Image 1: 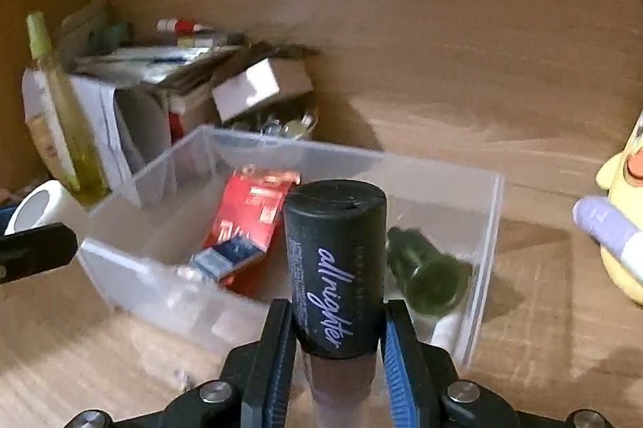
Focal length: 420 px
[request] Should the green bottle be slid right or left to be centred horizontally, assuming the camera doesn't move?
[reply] right
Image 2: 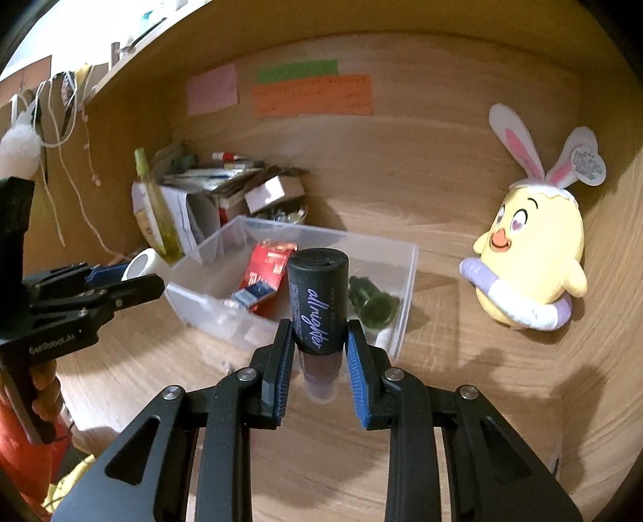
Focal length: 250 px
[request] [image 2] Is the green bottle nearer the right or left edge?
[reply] left
